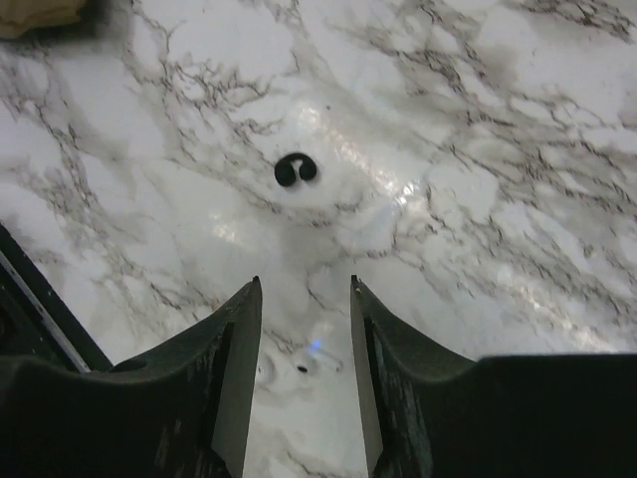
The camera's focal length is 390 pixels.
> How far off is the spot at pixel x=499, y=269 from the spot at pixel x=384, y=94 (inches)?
5.0 in
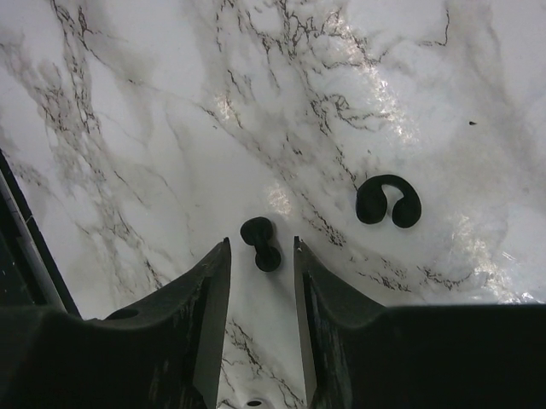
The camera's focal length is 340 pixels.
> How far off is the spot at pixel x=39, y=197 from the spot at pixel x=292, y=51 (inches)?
7.2 in
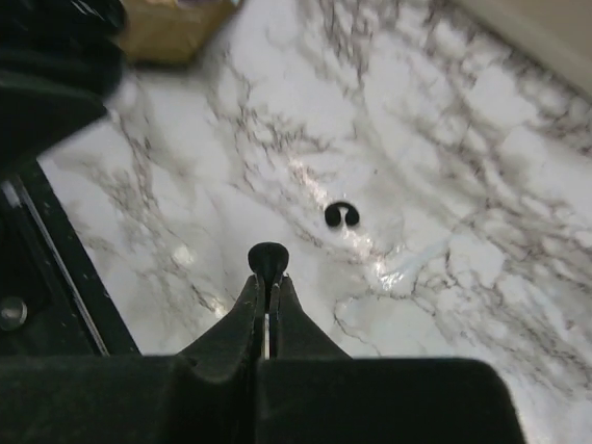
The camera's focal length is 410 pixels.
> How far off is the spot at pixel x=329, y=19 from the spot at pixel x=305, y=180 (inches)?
6.3 in
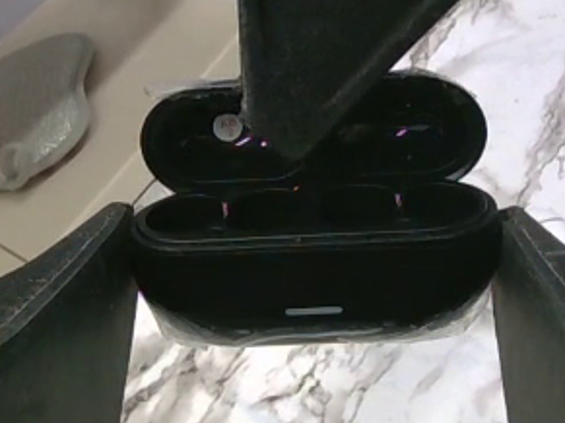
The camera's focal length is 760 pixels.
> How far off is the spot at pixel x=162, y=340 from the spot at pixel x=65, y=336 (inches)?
12.4 in
